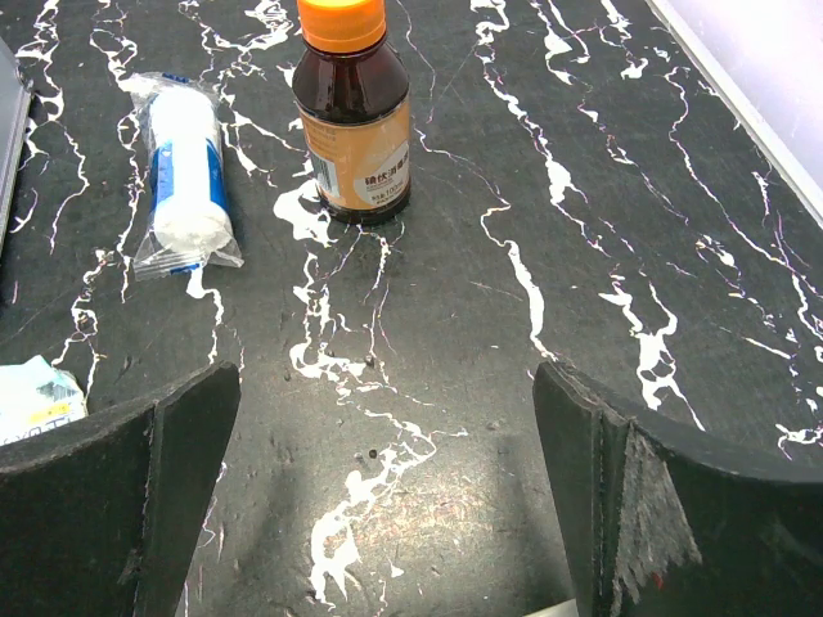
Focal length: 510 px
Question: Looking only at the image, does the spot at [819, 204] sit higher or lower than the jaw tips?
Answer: higher

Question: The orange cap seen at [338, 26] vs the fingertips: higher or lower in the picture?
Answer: higher

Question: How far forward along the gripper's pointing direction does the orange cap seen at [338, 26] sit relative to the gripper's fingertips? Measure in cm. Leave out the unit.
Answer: 9.1

